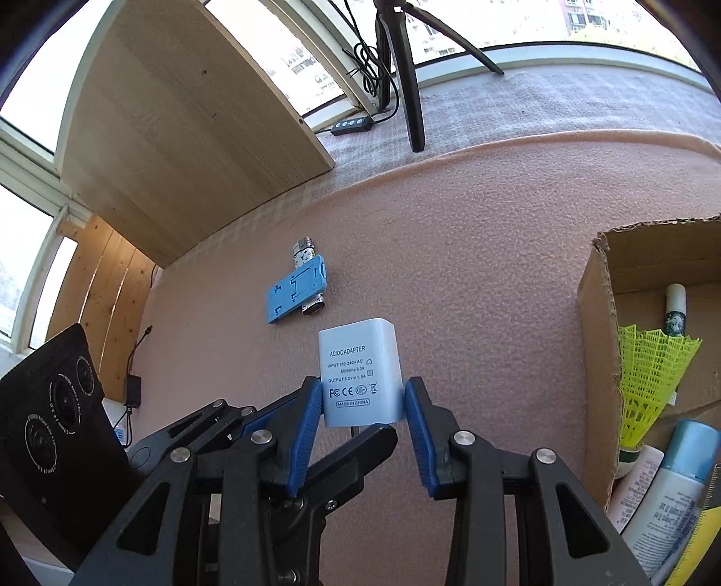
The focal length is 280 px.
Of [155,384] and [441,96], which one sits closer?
[441,96]

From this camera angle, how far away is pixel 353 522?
15.9 cm

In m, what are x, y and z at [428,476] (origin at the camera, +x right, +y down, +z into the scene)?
(0.019, 0.047, 0.068)

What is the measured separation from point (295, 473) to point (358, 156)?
326 millimetres

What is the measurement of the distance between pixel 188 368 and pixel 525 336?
0.41 m

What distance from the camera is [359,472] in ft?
0.29

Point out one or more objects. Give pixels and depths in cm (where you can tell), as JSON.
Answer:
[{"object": "small black cable controller", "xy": [354, 123]}, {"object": "small white stick", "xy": [675, 310]}, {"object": "blue folding stand", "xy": [293, 295], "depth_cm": 24.3}, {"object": "yellow shuttlecock", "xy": [649, 374]}, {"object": "open cardboard box", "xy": [594, 315], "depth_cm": 9.8}, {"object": "light wooden panel", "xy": [180, 135], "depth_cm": 26.2}]

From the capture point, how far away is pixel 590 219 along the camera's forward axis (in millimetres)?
139

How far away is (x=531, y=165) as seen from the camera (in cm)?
17.6

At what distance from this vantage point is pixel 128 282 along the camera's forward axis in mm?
554

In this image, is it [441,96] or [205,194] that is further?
[205,194]

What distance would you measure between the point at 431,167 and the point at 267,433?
0.25 m

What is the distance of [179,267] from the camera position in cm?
50.7

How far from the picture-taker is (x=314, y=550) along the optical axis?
0.203ft

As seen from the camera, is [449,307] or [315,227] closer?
[449,307]

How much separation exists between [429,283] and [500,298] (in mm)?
53

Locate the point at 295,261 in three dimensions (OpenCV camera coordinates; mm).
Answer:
(-66, -51, 266)

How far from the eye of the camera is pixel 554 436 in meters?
0.12
